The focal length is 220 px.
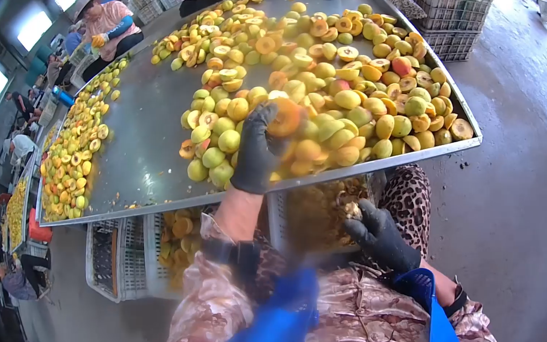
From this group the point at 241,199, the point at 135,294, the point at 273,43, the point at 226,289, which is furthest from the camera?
the point at 135,294

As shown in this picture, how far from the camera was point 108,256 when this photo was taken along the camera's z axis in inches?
31.03

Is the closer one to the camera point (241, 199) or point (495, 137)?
point (241, 199)

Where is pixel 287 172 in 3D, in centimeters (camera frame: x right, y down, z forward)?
(3.1, 0.3, 50.3)

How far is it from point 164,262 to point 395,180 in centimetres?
86.8

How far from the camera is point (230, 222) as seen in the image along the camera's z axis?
0.342m

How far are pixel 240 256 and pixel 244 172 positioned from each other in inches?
5.24

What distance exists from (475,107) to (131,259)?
201.6 cm

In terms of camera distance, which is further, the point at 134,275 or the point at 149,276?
the point at 134,275

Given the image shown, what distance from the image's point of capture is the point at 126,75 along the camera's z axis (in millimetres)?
1039

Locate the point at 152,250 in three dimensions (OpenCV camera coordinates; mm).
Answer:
(-476, 303, 730)

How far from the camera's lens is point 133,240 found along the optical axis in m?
0.883

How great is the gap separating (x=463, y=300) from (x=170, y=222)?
90.2 cm

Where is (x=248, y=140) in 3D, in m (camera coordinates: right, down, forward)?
(-0.040, -0.048, 0.355)

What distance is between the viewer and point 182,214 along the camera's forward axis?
0.725 m

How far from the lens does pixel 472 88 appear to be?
0.977 meters

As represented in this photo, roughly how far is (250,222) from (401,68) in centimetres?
58.0

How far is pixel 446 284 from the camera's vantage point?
0.823 ft

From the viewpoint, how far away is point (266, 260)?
1.643 feet

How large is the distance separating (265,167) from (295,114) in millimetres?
104

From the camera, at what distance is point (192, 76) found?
2.590 ft

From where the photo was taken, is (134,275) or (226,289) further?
(134,275)

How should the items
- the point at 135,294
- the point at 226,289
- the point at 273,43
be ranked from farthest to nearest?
the point at 135,294, the point at 273,43, the point at 226,289
